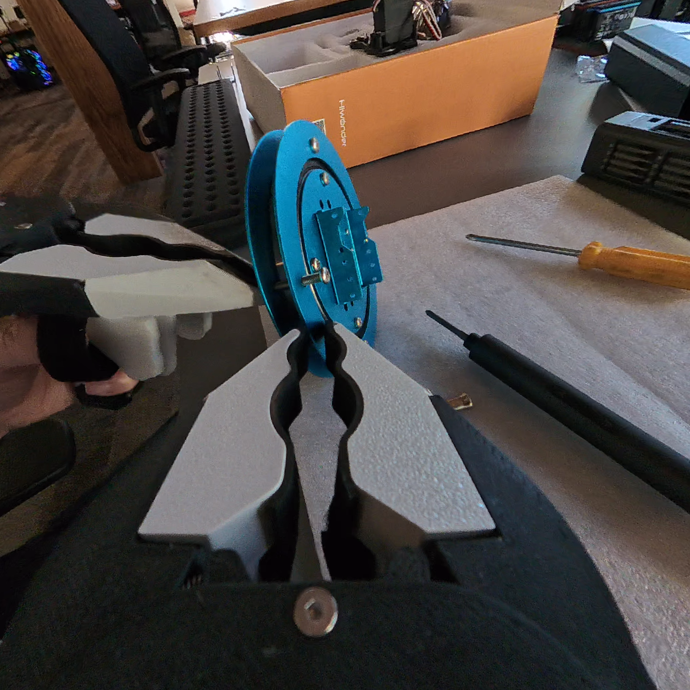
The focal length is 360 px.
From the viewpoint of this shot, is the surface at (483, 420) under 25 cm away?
Yes

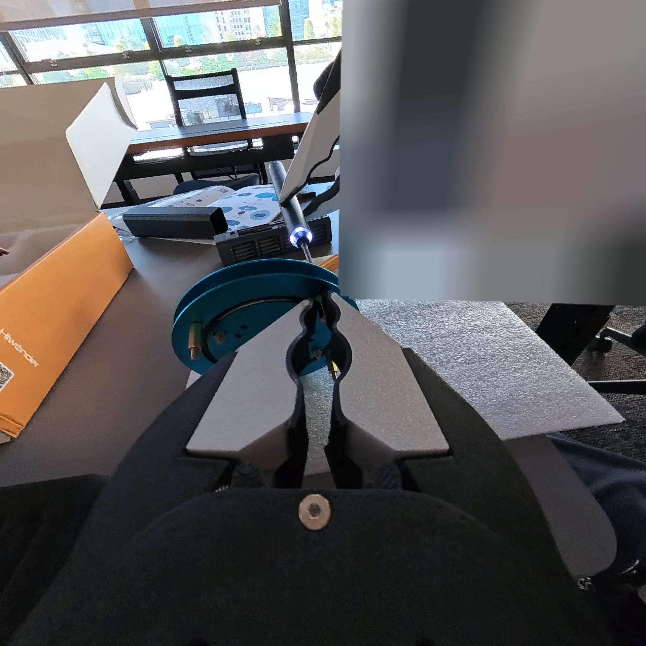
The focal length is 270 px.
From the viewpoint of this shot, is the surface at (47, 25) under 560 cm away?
Yes

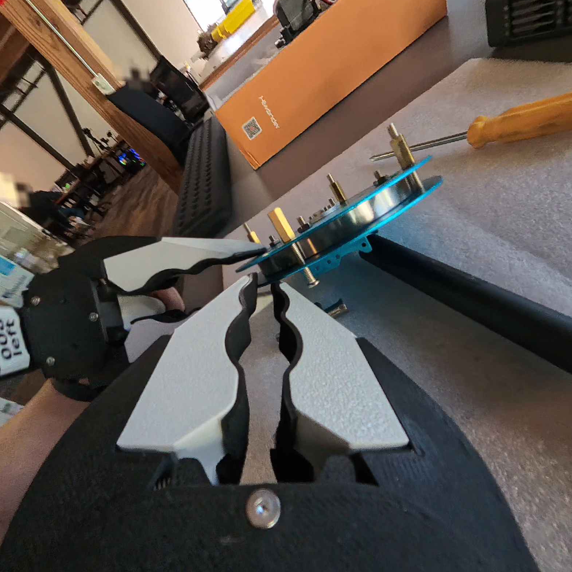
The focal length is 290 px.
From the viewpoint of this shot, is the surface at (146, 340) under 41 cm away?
Yes

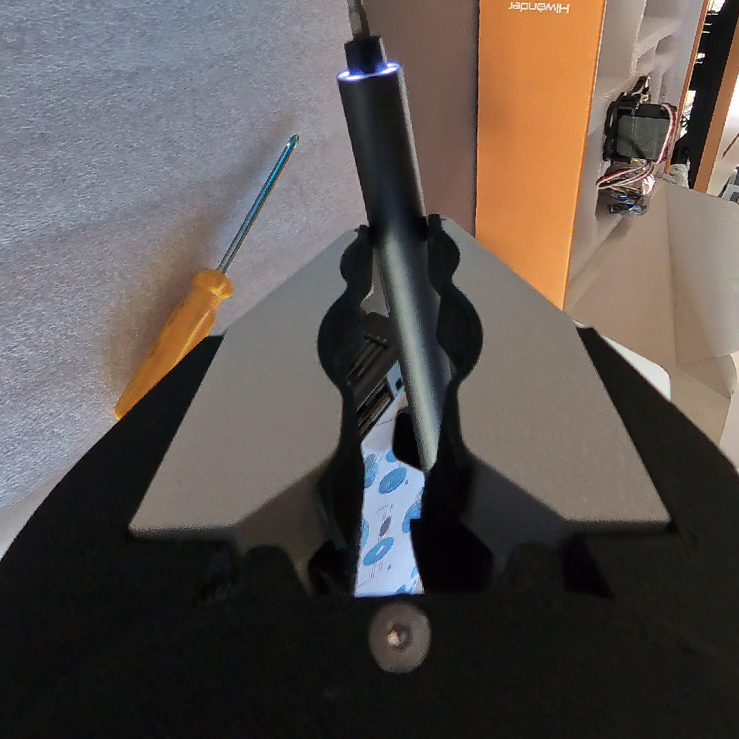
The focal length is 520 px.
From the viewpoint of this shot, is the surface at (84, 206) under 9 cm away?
No

